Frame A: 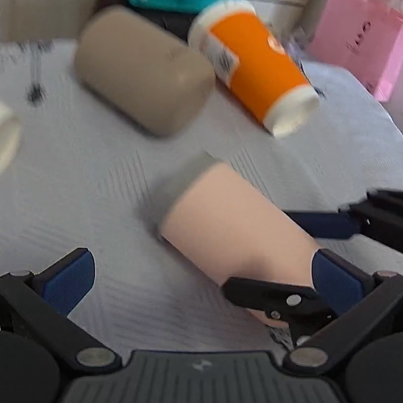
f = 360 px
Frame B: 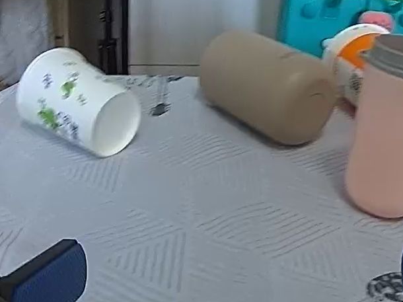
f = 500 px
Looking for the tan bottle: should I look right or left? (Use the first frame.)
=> left
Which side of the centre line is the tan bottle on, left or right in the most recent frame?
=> right
